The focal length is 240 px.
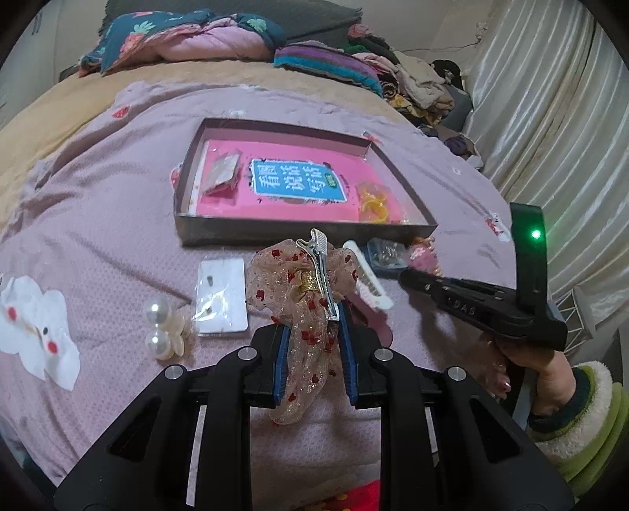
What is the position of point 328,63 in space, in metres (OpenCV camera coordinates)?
(0.073, -0.940, 0.947)

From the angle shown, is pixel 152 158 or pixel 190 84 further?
pixel 190 84

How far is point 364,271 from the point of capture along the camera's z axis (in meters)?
0.217

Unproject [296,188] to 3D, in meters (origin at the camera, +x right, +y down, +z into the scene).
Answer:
(-0.022, -0.079, 0.303)

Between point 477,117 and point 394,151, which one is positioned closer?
point 394,151

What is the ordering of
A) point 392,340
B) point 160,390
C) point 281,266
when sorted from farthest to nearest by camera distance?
point 392,340 → point 281,266 → point 160,390

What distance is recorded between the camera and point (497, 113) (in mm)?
1231

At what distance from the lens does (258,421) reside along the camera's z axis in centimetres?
13.2

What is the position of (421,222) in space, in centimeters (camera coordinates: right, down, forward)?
(15.0, -4.0, 31.5)

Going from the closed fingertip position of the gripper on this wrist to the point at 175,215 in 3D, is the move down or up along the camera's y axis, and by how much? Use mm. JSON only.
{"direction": "up", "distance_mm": 64}

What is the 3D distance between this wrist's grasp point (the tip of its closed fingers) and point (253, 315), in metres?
0.074

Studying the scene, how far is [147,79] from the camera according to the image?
54.0cm

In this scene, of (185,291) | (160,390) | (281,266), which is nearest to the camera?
(160,390)

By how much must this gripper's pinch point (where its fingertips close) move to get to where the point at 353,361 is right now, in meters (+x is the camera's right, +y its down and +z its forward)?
(0.014, 0.004, -0.053)

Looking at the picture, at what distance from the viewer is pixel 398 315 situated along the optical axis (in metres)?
0.228

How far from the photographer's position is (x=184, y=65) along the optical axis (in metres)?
0.717

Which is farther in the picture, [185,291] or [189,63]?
[189,63]

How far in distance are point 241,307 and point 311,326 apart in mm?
91

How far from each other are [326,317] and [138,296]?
160 millimetres

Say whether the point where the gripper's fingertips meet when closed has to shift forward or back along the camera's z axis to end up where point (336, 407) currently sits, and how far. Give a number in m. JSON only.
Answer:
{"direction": "forward", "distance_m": 0.023}

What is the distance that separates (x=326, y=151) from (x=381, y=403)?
407 millimetres

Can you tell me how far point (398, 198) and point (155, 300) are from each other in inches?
13.69

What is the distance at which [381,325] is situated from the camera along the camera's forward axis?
0.606 ft

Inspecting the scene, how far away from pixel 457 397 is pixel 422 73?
210.8 centimetres

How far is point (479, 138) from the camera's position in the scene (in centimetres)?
146.6

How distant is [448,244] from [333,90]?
831 mm

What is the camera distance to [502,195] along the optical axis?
1263 mm
